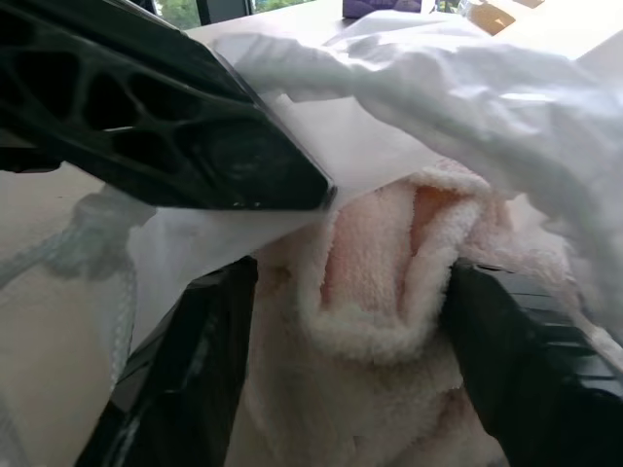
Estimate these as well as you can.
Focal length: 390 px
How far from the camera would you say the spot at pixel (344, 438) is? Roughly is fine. The estimated depth of the spot at pixel (344, 438) from the camera is 3 in.
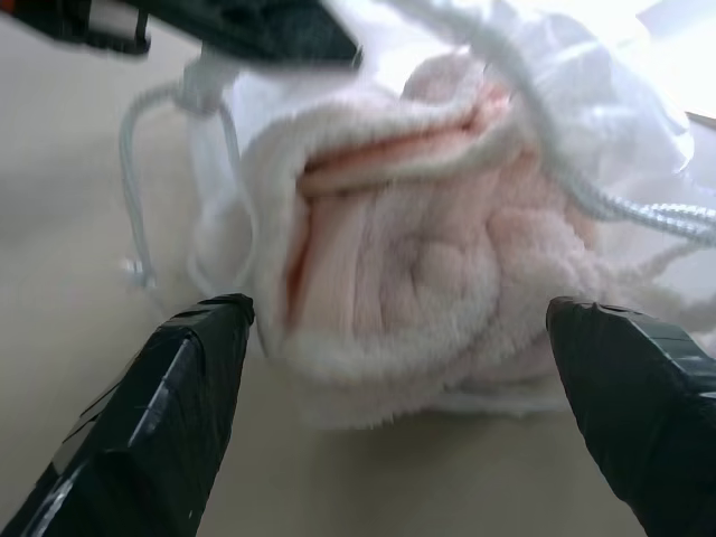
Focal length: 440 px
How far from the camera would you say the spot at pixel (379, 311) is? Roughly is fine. The estimated depth of the spot at pixel (379, 311) from the camera is 4 in.
